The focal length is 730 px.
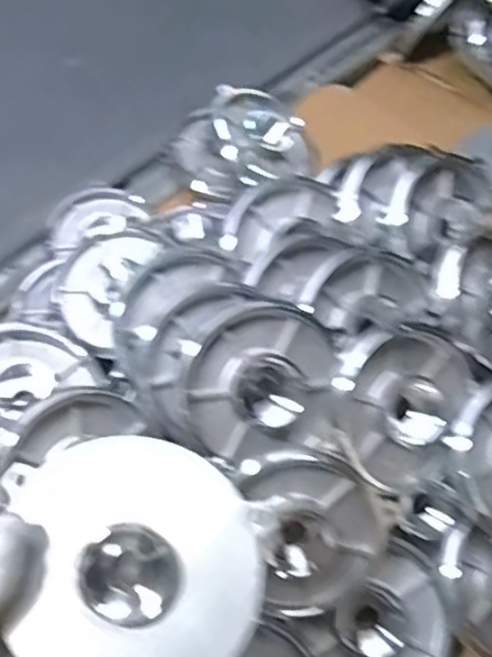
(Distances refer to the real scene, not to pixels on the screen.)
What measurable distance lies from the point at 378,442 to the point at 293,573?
10.2 cm

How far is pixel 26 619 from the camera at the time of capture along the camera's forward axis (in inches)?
11.42

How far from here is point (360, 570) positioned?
46.8 cm

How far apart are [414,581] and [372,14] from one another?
28.48 inches

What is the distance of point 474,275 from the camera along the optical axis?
548 mm

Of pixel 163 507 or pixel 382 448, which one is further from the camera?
pixel 382 448

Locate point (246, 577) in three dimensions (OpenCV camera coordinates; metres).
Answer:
(0.000, 0.106, 0.302)

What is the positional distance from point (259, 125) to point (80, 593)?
1.769 feet

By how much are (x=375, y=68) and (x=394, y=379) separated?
0.560m

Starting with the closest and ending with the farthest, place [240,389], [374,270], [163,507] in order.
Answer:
[163,507]
[240,389]
[374,270]

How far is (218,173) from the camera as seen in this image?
30.49 inches

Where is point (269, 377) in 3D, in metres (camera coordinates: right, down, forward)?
(0.015, 0.031, 0.466)

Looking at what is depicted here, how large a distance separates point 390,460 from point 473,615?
0.118 metres

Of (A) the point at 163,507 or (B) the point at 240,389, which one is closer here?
(A) the point at 163,507

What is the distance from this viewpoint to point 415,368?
0.490 meters

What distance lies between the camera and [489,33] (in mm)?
856

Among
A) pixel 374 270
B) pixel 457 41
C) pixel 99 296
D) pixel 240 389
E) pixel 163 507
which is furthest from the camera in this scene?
pixel 457 41

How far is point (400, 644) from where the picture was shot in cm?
47.4

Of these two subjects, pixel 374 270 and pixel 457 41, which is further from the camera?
pixel 457 41

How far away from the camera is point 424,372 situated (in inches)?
19.44

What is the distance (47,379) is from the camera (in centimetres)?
50.4

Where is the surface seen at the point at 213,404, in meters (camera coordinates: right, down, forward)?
(-0.021, 0.048, 0.458)

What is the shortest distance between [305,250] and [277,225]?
4.4 cm
